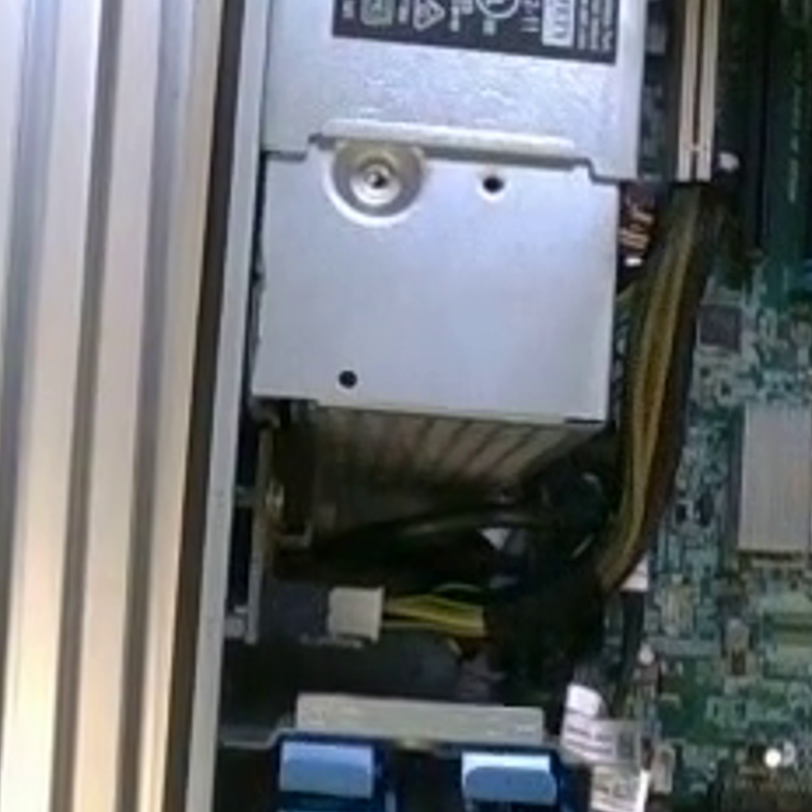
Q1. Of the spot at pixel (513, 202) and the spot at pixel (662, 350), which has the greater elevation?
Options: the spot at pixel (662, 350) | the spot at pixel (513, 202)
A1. the spot at pixel (513, 202)

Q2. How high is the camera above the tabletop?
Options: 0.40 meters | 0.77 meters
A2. 0.40 meters

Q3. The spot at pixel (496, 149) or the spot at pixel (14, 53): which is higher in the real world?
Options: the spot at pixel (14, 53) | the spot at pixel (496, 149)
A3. the spot at pixel (496, 149)

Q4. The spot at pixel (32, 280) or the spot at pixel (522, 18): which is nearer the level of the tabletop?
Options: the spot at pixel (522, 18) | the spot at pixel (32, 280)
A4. the spot at pixel (32, 280)

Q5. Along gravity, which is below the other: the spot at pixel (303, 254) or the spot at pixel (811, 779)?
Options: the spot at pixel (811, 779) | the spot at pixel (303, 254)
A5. the spot at pixel (811, 779)

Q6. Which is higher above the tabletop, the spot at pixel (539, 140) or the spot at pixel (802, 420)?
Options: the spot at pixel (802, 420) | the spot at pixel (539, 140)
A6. the spot at pixel (539, 140)

